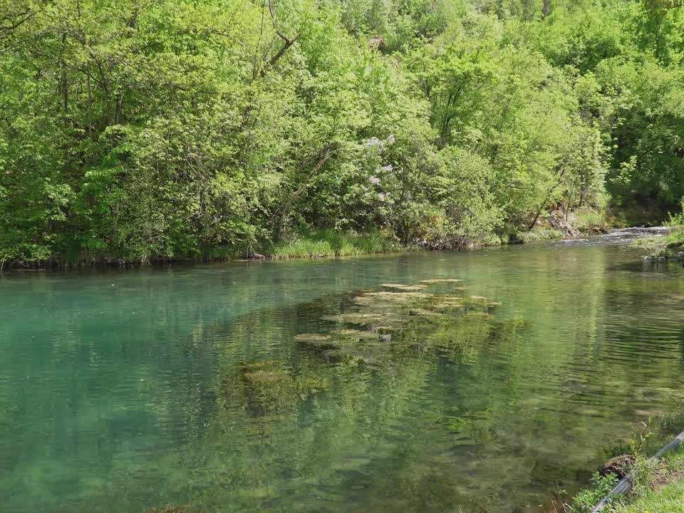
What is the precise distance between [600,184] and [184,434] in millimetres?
44553

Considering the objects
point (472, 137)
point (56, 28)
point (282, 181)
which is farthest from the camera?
point (472, 137)

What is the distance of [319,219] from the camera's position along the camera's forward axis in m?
35.6

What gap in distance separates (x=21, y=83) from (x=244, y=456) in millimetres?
26423

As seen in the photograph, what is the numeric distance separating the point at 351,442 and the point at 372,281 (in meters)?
14.8

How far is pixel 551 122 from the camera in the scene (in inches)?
1699

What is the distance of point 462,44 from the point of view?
41.4 meters

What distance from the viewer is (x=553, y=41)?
64.0 meters

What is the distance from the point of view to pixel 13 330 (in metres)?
14.4

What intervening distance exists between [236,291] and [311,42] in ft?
75.2

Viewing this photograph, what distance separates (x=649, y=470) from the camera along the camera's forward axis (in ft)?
18.0

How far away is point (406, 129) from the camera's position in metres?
35.1

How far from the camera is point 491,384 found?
31.4ft

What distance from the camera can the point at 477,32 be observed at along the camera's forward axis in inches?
2821

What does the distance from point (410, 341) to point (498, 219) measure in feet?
88.9

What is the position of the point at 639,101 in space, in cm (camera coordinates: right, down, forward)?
(2286, -1191, 5108)

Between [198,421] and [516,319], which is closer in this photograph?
[198,421]

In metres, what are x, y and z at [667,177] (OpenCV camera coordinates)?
(23.88, -5.78, 48.80)

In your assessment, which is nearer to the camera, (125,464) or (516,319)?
(125,464)

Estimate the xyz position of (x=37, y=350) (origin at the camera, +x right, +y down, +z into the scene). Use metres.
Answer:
(-5.74, 1.77, 12.50)

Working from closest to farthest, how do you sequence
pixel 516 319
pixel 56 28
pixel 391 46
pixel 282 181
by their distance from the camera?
pixel 516 319 < pixel 56 28 < pixel 282 181 < pixel 391 46

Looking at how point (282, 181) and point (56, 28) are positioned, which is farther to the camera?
point (282, 181)

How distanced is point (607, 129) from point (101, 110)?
39080 mm
